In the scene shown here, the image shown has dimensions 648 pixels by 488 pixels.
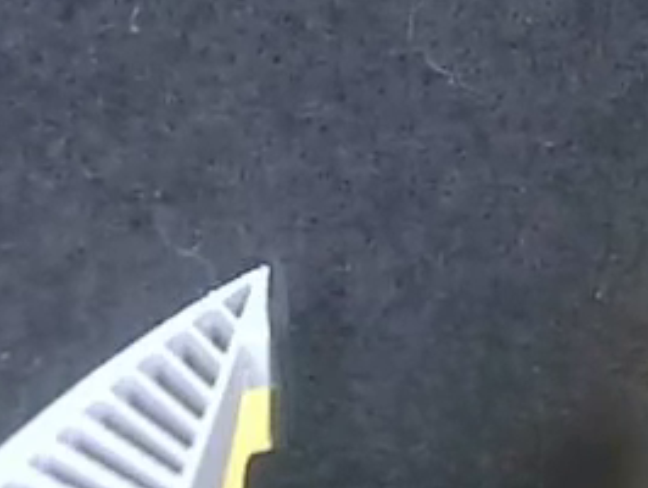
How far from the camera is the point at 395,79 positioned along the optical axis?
0.151 m

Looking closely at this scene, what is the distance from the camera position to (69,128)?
0.471ft

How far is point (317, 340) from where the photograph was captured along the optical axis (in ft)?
0.492

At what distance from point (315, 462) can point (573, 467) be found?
0.037 m

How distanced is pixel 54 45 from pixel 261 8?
27 mm

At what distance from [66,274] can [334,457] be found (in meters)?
0.043

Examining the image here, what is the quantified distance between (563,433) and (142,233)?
0.065 m

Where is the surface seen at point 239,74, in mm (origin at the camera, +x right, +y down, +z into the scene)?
(-11, -23, 147)

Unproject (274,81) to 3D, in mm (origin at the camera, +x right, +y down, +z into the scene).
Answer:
(-7, -22, 148)

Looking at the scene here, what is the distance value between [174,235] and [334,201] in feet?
0.071

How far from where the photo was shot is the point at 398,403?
0.152 meters

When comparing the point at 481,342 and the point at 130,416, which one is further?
the point at 481,342

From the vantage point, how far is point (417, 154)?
152 mm

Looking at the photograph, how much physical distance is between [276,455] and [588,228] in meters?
0.054

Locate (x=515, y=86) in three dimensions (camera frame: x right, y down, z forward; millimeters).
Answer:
(27, -22, 155)

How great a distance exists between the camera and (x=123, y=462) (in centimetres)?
10.4

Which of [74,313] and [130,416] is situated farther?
[74,313]

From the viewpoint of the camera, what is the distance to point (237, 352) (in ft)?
0.385

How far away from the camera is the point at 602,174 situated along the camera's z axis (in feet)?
0.517

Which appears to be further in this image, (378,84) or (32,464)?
(378,84)

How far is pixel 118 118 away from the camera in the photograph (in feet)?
0.475
